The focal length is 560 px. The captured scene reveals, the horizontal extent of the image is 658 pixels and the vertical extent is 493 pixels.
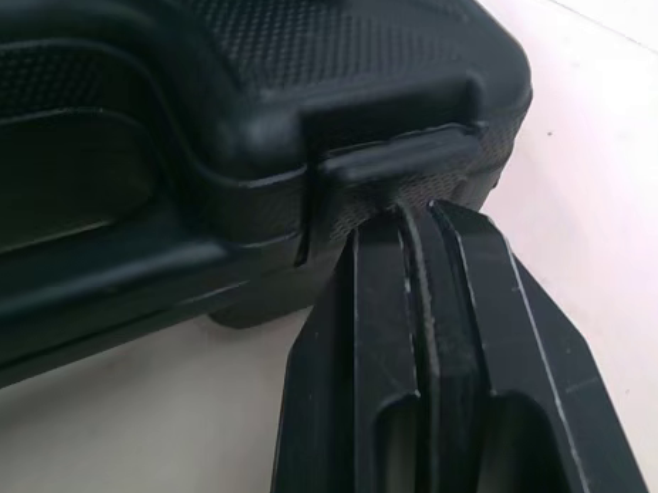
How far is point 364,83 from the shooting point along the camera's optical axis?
78 millimetres

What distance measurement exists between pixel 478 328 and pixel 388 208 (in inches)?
1.16

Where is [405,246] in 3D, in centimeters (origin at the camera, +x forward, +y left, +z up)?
(7.1, -1.0, 0.0)

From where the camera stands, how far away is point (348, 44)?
8.2cm

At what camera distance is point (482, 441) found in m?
0.060

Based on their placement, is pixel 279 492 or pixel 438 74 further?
pixel 438 74

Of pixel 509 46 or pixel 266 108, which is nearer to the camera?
pixel 266 108

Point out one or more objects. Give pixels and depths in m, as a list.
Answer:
- small latch (395, 155): 0.082 m

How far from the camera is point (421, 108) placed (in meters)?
0.085

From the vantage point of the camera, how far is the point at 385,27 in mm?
87

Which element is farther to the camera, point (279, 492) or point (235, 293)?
point (235, 293)

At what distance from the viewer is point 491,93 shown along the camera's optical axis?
0.090 meters

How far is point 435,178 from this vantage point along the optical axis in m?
0.088

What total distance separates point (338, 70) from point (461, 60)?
23 millimetres

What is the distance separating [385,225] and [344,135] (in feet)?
0.049

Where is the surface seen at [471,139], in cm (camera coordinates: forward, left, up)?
(8.8, -2.3, 1.7)

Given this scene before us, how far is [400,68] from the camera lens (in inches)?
3.23
